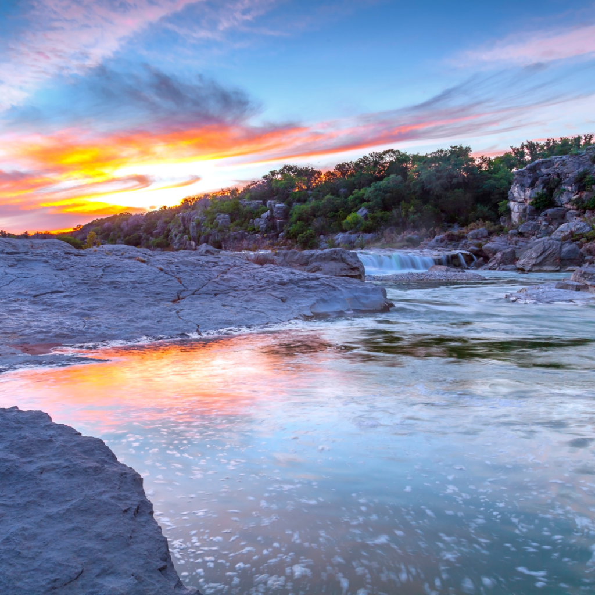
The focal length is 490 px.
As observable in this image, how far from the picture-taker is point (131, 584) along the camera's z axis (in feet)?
4.14

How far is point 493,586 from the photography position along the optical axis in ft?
5.19

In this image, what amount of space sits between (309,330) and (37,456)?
16.5 feet

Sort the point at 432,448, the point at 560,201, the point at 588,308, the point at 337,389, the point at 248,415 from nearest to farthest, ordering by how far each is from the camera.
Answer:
the point at 432,448
the point at 248,415
the point at 337,389
the point at 588,308
the point at 560,201

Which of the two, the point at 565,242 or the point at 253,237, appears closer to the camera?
the point at 565,242

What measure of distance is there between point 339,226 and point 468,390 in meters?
50.9

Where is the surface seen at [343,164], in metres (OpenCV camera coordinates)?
(6.26, -18.08, 66.00)

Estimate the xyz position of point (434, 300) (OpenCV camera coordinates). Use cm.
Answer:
(334, 8, 1183)

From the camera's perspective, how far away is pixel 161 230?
79.1 m

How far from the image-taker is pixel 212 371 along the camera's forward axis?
4.42 metres

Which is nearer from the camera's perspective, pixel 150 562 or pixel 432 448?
pixel 150 562

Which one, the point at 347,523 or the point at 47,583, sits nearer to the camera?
the point at 47,583

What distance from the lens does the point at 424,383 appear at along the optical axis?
159 inches

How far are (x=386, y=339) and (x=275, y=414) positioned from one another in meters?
3.26

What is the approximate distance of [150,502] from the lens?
1.76 meters

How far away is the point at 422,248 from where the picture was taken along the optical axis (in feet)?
109

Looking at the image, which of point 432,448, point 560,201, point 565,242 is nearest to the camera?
point 432,448

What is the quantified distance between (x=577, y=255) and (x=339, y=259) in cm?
1763

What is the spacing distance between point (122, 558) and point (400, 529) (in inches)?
40.9

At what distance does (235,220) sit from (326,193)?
1280 centimetres

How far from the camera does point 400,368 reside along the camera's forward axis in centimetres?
457

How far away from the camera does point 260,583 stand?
159 cm

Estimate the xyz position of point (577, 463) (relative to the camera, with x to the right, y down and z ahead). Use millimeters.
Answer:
(1401, 831, 2438)
